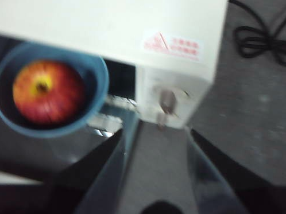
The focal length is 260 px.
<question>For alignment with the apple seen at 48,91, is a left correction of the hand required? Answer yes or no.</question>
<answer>Yes</answer>
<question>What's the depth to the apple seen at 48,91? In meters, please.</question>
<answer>0.269 meters</answer>
